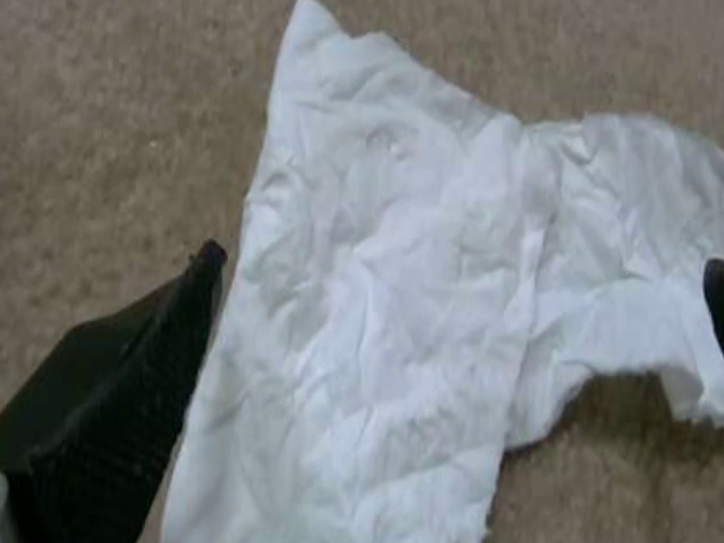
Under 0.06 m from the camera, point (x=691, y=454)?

No.

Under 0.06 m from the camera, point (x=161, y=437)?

No.

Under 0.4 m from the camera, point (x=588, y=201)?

Yes.

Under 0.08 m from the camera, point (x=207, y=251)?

No.

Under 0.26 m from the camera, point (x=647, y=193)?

Yes.

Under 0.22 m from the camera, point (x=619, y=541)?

Yes.

